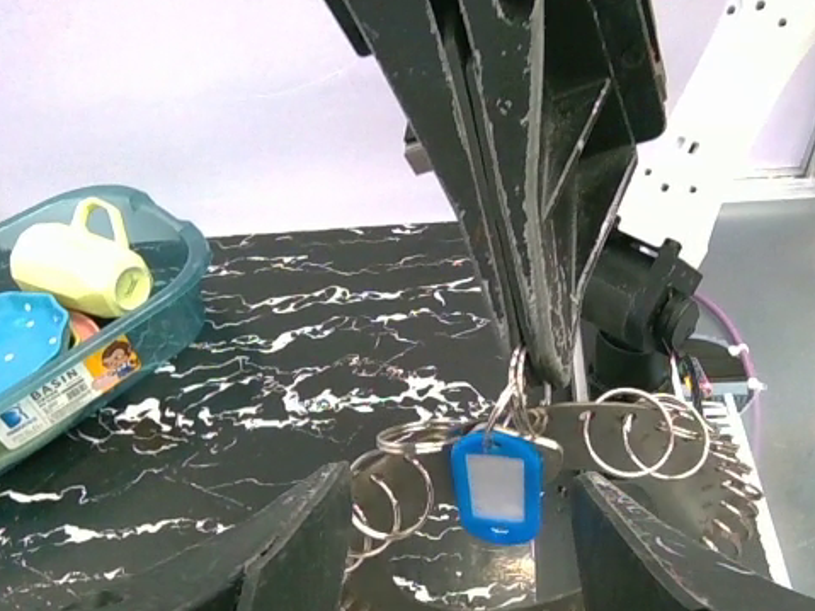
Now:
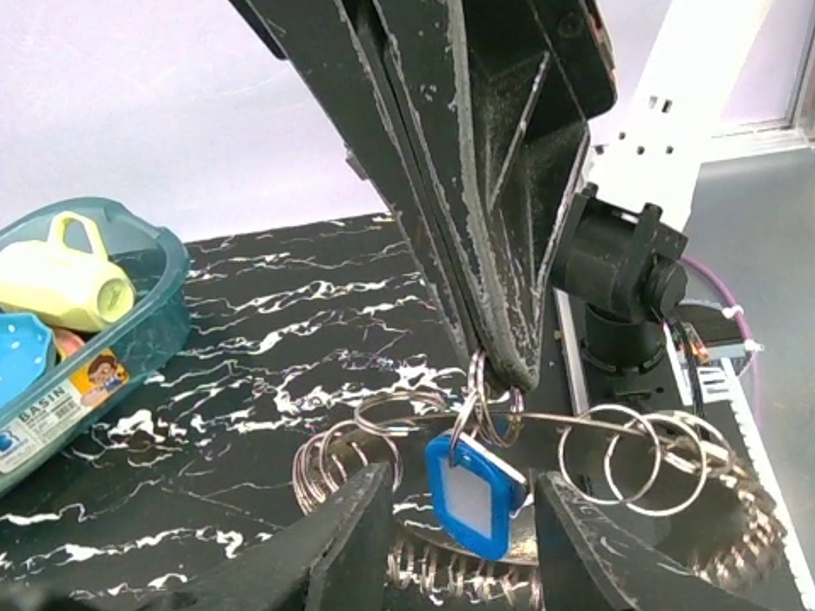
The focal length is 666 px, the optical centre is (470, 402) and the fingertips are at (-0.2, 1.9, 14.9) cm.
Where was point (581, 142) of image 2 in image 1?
[628, 164]
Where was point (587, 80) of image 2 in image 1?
[641, 109]
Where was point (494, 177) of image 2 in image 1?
[550, 190]
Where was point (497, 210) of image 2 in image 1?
[549, 220]
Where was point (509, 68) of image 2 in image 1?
[572, 90]
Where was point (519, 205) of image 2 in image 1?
[567, 217]
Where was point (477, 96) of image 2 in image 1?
[542, 113]
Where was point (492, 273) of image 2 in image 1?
[541, 276]
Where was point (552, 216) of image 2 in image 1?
[595, 230]
